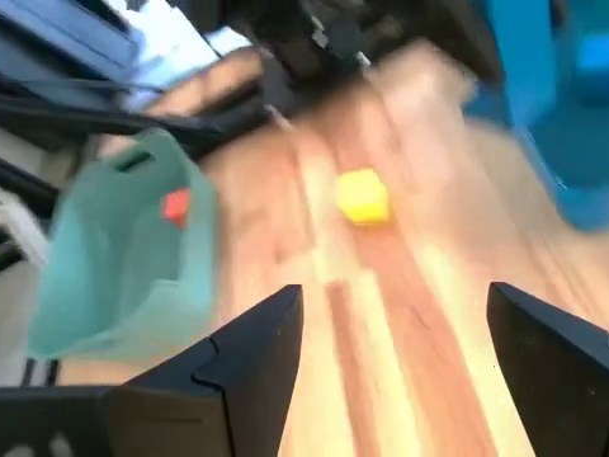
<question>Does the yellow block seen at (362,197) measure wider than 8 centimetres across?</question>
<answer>nope</answer>
